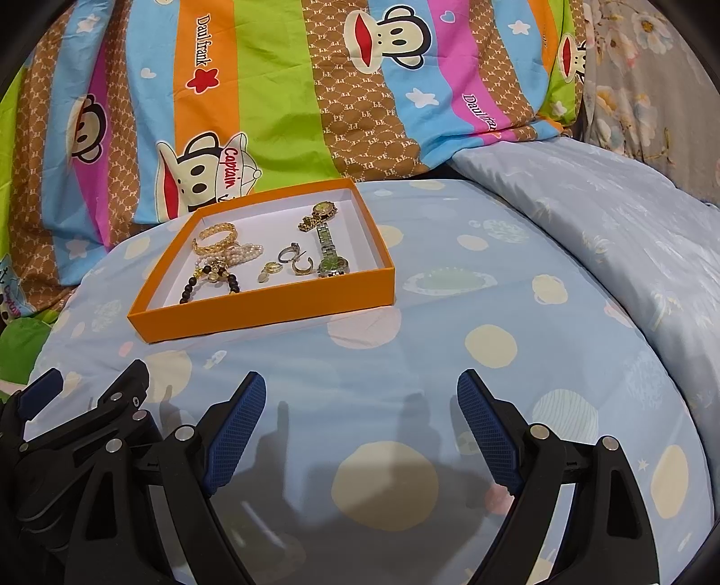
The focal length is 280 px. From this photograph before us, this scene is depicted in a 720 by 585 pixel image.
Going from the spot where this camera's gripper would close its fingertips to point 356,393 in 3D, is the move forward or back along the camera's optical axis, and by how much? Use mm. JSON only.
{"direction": "forward", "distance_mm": 20}

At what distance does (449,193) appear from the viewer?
1.141 feet

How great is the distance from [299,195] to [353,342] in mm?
235

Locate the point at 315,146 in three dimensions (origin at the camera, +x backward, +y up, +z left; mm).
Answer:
(-428, 275, 81)

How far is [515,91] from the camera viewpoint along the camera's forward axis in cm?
46.1

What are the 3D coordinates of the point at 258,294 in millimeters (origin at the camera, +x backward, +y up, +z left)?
(-171, 6, 66)

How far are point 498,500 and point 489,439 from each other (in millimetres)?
57

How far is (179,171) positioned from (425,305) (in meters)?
0.470

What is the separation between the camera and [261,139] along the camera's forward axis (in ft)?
1.343

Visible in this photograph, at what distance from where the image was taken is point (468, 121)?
43.6 centimetres

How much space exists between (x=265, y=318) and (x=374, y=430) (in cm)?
10.6

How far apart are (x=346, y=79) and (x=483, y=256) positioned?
45.5 cm

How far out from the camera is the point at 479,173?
354 mm

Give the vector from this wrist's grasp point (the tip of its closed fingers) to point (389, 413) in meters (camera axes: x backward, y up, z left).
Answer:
(-0.009, -0.021, -0.013)

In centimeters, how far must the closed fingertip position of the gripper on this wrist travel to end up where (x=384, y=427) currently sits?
2.9

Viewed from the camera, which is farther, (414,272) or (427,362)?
(414,272)

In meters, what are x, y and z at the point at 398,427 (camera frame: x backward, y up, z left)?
(-0.132, -0.064, -0.019)

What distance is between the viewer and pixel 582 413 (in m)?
0.117

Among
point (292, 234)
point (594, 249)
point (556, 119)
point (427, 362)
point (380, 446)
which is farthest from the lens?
point (556, 119)

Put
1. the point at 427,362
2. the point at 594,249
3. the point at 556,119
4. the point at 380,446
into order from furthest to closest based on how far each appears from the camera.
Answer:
the point at 556,119 > the point at 594,249 > the point at 427,362 > the point at 380,446

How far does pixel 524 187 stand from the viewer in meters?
0.283

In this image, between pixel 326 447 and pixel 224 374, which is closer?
pixel 326 447

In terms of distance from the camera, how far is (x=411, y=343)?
17.2 centimetres

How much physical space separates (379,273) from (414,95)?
1.568ft

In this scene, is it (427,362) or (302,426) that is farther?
(427,362)

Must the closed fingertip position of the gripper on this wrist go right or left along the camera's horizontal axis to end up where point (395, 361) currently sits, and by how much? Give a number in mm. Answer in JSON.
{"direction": "right", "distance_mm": 19}

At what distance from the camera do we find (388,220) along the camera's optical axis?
0.971ft
